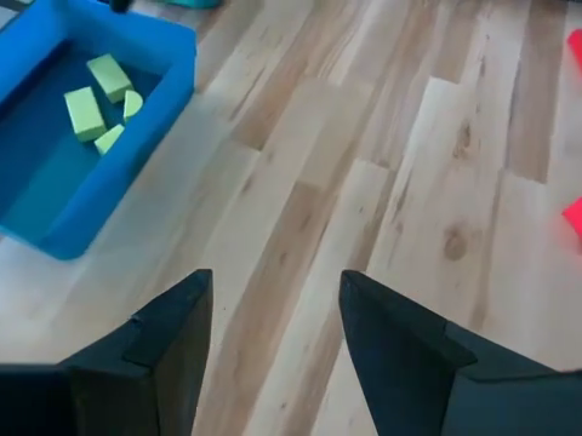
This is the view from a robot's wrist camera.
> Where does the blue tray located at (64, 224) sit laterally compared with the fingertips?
Left by 150mm.
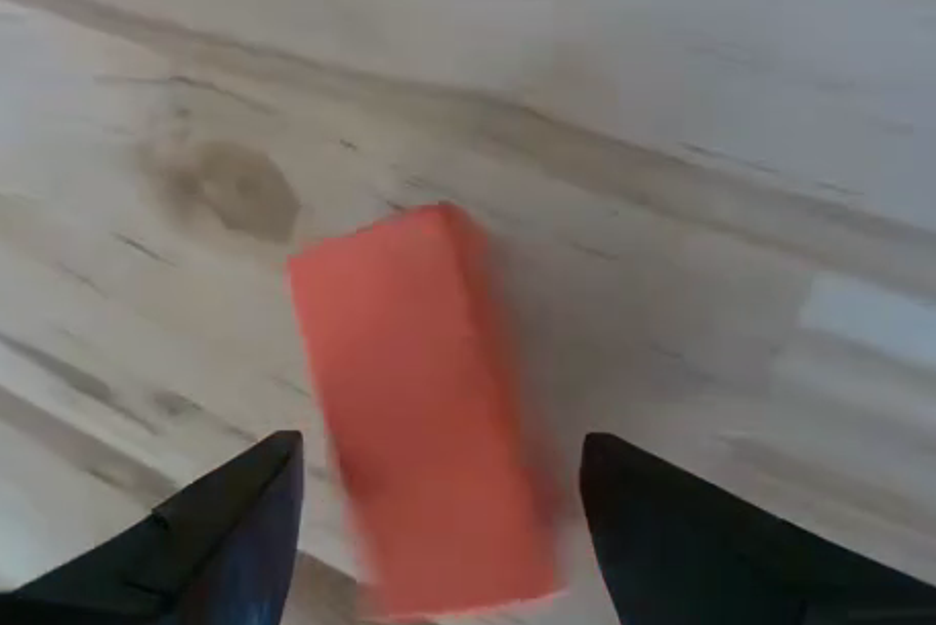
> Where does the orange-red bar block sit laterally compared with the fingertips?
Left by 6mm.
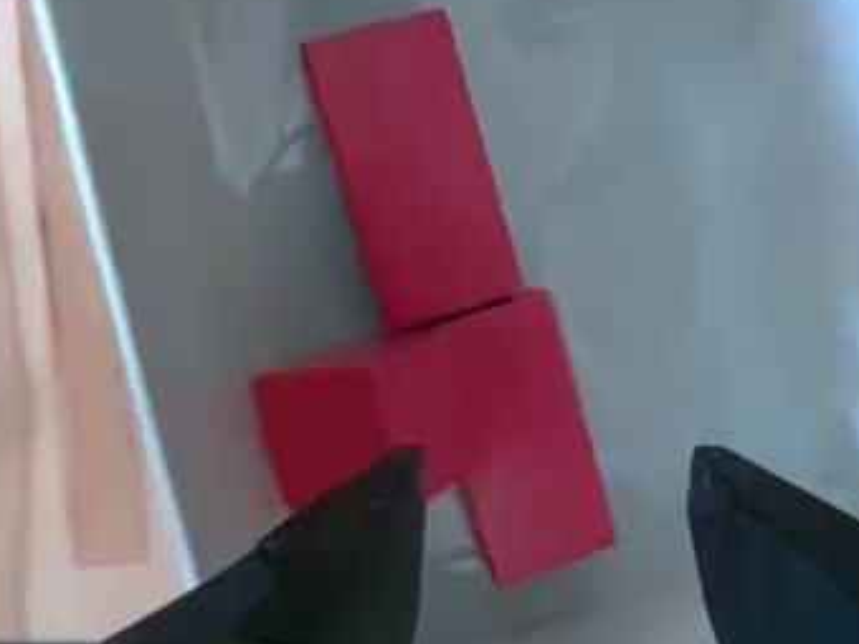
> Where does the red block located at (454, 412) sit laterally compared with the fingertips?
Left by 19mm.
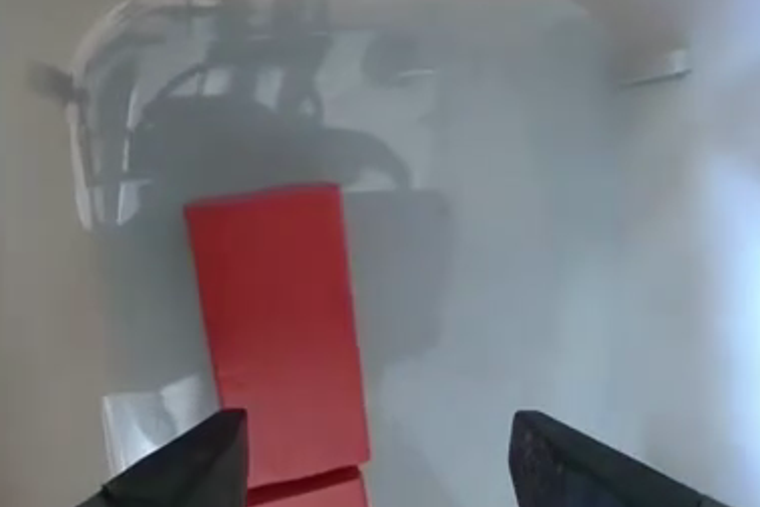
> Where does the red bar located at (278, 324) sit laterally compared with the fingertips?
Left by 21mm.
